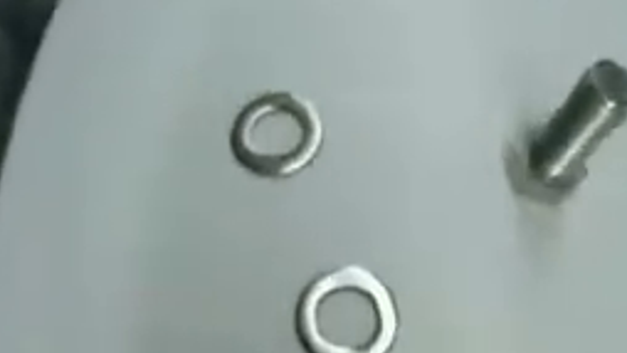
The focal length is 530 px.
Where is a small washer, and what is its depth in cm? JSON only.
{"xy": [351, 277], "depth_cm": 18.4}
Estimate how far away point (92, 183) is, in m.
0.184
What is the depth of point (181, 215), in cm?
18.5
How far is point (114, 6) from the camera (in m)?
0.208
